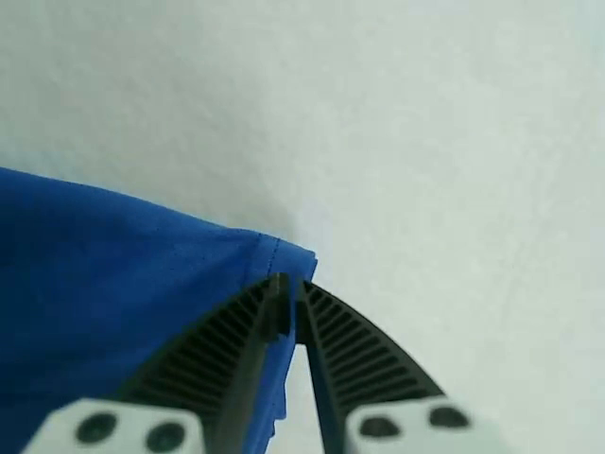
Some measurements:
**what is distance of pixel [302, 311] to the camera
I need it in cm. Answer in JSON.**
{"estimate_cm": 11.7}

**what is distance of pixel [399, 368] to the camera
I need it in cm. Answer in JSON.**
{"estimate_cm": 9.1}

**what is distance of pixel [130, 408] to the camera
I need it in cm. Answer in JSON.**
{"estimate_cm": 7.5}

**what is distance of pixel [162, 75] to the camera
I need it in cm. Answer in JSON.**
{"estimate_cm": 14.6}

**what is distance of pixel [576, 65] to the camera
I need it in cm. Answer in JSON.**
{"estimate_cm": 14.9}

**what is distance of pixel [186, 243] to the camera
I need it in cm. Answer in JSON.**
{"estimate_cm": 15.0}

